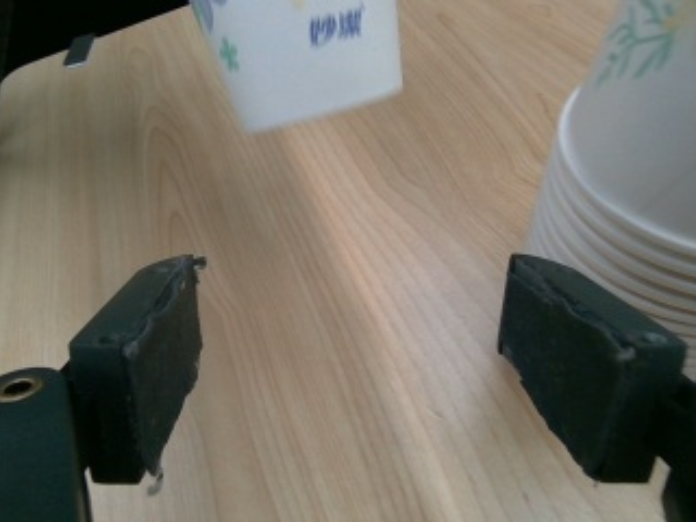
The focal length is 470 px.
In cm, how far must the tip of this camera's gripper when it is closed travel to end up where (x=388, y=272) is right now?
11.6

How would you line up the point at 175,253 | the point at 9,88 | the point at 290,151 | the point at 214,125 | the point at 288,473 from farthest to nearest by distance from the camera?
the point at 9,88, the point at 214,125, the point at 290,151, the point at 175,253, the point at 288,473

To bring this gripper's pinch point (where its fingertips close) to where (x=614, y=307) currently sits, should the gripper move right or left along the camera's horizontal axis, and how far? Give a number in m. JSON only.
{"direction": "right", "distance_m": 0.040}

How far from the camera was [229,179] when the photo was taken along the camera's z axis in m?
0.279

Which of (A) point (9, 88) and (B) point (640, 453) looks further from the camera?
(A) point (9, 88)

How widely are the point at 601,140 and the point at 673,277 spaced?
34mm

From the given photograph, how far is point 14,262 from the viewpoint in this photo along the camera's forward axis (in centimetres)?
26.3

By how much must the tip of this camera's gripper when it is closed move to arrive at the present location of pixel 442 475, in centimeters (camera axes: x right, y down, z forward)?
(3.4, 7.1, 6.1)

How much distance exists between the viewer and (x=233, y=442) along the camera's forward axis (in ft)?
0.618

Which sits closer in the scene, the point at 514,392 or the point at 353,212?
the point at 514,392

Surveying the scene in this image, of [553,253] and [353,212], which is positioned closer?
[553,253]

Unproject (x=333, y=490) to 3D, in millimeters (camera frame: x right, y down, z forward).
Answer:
(-5, 85, 174)

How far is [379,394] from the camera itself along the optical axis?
0.634 feet

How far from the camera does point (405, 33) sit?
0.346 meters

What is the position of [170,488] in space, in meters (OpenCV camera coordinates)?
(-0.070, 0.090, 0.181)

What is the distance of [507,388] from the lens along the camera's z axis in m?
0.189

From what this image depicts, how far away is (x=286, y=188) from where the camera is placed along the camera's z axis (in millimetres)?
269

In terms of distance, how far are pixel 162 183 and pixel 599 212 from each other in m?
0.247

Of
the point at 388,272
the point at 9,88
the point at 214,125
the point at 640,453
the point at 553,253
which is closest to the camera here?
the point at 640,453

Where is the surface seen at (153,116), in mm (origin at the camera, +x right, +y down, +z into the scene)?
(-140, -104, 329)

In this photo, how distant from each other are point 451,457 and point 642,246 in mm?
106

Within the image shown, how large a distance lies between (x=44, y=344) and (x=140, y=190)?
107 mm

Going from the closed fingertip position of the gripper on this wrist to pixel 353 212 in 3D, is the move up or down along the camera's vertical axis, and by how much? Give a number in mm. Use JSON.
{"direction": "up", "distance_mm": 32}

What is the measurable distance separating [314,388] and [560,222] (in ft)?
0.384

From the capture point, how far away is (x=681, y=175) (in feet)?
0.306

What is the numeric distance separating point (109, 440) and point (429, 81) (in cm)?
29.7

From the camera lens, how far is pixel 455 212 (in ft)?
0.800
